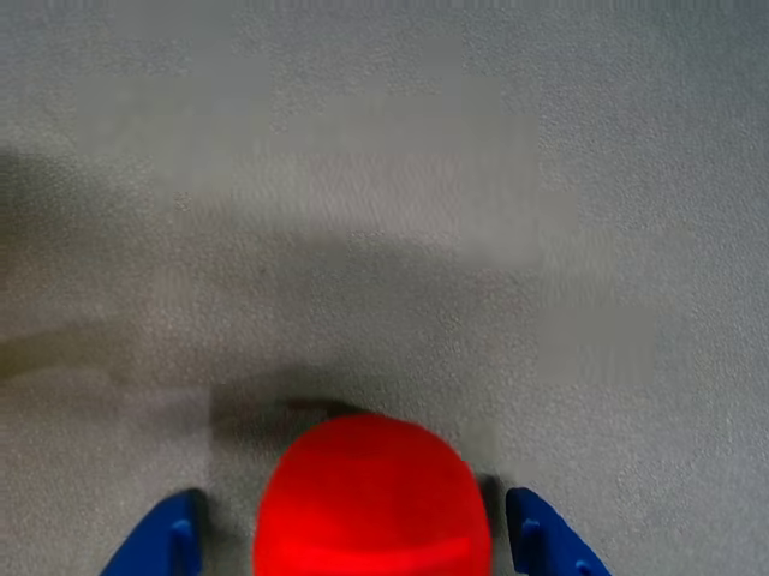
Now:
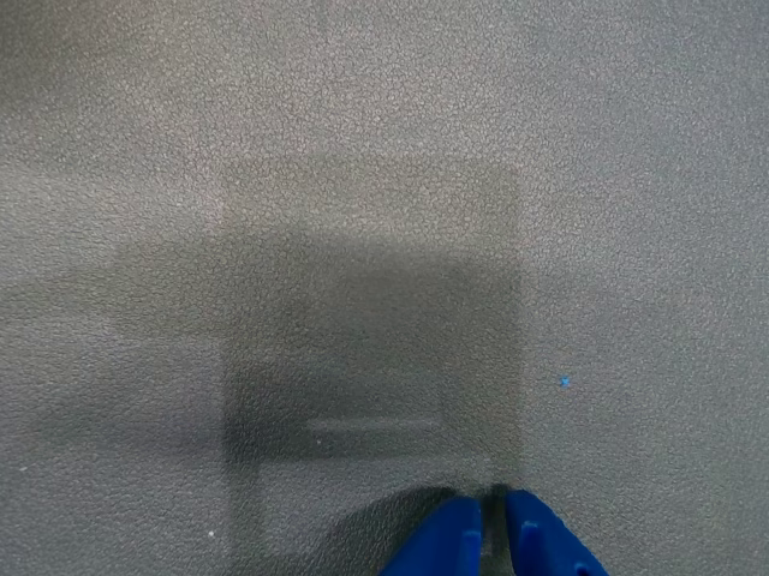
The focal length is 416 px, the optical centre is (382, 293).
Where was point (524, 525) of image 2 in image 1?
on the gripper
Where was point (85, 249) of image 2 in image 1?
out of view
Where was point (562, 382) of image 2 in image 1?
out of view
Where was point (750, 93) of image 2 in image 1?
out of view
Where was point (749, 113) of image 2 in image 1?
out of view
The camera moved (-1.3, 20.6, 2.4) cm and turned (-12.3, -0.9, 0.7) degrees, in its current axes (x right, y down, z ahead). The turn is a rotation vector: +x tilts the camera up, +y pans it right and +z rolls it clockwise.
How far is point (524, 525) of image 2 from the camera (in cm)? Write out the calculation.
Same point in image 1: it moves with the camera, so can't triangulate
Depth by eye ~ 7.2 cm
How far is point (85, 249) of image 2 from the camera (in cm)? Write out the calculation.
Same point in image 1: out of view, so can't triangulate
Depth by eye ~ 7.5 cm
